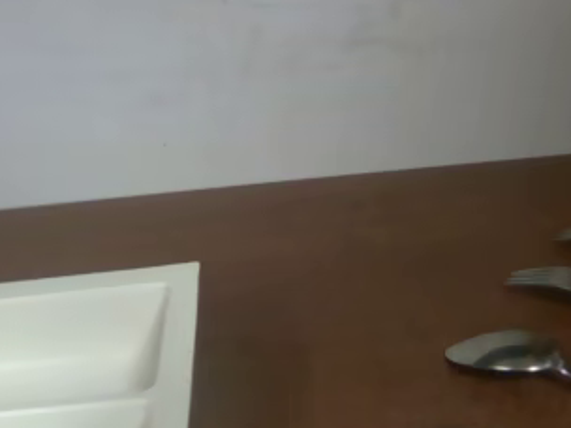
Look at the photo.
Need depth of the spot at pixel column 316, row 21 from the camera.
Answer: It's roughly 57.4 centimeters from the lens.
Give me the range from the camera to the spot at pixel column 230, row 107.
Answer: Somewhere near 60.0 centimeters.
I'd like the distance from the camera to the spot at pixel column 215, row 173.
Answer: Estimated at 62.7 centimeters.
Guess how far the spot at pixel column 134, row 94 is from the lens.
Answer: Roughly 58.8 centimeters from the viewpoint.
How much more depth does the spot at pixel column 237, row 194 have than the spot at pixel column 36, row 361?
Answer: The spot at pixel column 237, row 194 is farther by 21.9 centimeters.
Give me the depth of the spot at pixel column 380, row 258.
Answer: It's 48.8 centimeters away.
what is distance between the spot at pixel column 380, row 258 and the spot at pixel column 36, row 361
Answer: Straight line: 26.5 centimeters.
